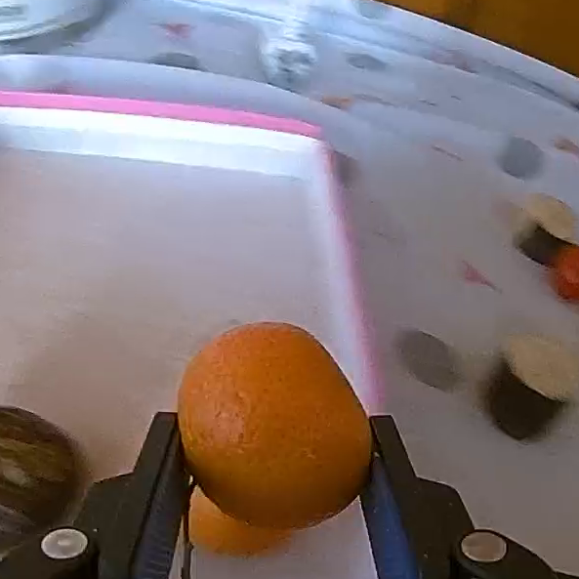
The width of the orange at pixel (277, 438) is 3.3 cm.
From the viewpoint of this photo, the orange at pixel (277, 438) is 10.1 cm away.
